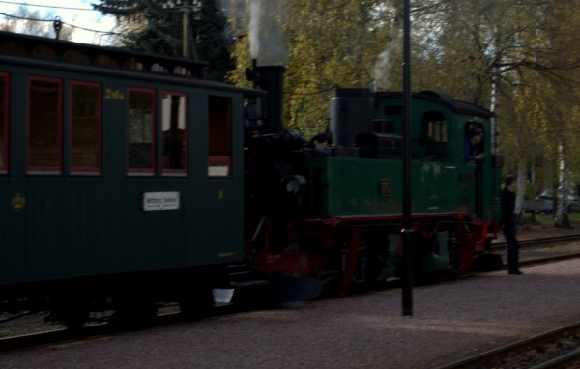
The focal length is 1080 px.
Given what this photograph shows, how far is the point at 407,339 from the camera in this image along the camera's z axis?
11.4m

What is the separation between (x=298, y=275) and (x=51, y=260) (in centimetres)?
460

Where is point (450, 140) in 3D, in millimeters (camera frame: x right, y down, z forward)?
(2670, -726, 17767)

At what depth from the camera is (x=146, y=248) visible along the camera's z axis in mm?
11895

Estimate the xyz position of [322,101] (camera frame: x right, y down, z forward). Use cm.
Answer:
(76, -194, 2535)

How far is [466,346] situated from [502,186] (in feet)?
31.8

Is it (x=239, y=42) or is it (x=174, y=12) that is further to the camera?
(x=174, y=12)

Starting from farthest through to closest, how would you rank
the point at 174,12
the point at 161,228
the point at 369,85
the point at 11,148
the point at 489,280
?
the point at 174,12 > the point at 369,85 > the point at 489,280 > the point at 161,228 > the point at 11,148

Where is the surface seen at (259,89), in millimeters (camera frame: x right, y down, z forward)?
(-432, -1355, 15395)

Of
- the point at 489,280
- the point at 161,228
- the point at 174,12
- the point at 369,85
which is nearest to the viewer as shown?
the point at 161,228

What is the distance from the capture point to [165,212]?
12179mm

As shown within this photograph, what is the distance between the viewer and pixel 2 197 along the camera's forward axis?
10148mm

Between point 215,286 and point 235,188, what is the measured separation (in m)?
1.21

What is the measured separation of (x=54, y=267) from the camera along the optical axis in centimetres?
1073

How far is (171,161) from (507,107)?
1698 cm

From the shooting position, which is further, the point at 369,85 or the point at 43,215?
the point at 369,85

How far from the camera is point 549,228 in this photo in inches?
1336

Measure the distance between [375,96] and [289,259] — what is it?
4070 millimetres

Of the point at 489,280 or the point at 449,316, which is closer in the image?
the point at 449,316

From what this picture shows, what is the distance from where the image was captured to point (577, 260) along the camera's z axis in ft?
71.0

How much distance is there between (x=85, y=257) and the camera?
11.1 m

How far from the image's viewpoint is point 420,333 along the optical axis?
1185 centimetres

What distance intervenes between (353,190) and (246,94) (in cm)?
256
